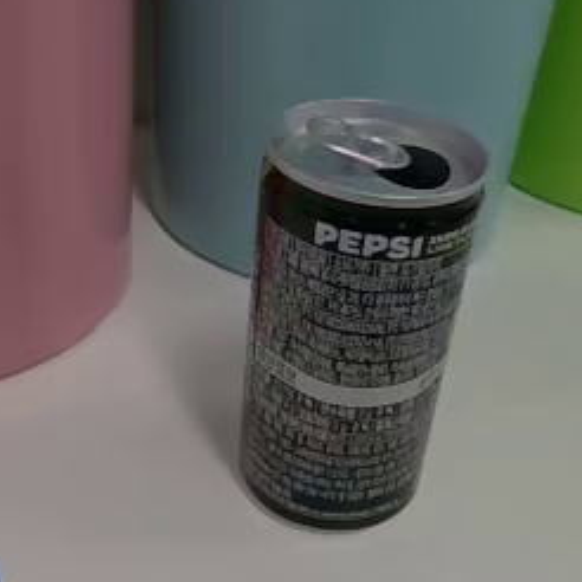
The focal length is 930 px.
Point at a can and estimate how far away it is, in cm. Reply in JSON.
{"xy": [360, 263], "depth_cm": 20.2}
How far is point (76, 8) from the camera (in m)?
0.249
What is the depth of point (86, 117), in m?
0.270
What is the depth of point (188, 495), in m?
0.258
